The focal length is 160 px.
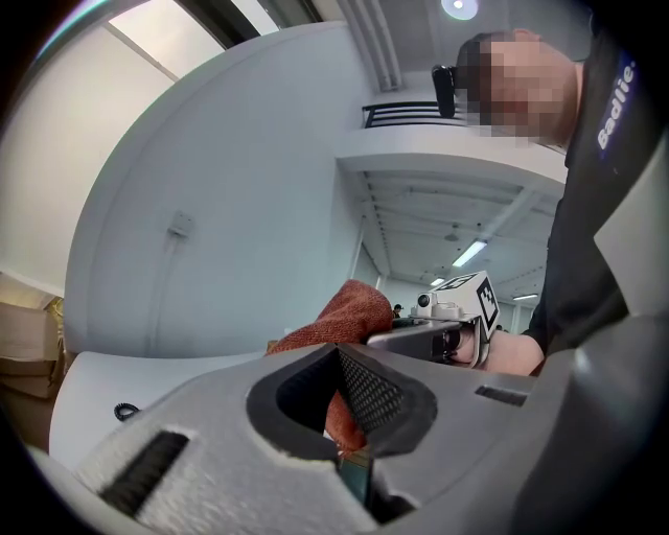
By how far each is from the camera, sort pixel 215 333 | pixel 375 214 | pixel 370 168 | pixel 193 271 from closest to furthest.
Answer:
pixel 193 271
pixel 215 333
pixel 370 168
pixel 375 214

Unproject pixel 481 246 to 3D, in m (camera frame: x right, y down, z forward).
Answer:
(1.759, -0.242, 1.477)

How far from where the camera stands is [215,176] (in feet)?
1.691

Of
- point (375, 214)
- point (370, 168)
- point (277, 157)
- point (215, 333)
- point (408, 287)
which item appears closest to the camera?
point (215, 333)

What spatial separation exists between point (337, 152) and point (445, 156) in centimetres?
89.5

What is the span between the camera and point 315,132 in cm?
95.4

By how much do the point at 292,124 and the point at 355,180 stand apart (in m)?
0.864

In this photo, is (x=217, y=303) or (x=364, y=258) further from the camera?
(x=364, y=258)

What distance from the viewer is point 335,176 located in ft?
4.244

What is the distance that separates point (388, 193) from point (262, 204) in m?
1.508

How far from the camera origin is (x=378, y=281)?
3939 mm

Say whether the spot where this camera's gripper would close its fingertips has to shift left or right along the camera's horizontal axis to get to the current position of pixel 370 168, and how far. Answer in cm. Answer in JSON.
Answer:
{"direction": "right", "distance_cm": 31.0}

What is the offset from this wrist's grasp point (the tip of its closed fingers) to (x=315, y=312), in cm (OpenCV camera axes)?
(-18.0, 37.2, 128.6)

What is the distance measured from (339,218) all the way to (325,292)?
2.373 feet

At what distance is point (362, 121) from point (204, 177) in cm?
199.4

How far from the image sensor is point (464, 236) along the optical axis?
184.7cm

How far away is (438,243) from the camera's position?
2264 mm

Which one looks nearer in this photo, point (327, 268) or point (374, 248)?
point (327, 268)

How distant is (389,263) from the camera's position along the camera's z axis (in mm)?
3647

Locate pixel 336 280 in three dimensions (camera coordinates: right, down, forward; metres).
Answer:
(0.021, 0.151, 1.655)

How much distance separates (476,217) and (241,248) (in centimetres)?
232.5

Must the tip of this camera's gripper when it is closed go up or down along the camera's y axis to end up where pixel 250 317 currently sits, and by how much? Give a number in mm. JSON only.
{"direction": "down", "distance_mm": 228}

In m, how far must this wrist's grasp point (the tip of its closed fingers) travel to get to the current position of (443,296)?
0.149

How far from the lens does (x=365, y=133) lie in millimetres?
1167

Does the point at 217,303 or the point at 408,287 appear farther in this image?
the point at 408,287

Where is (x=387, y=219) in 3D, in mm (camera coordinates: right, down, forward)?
(784, -685, 2212)

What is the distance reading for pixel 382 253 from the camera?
314.1cm
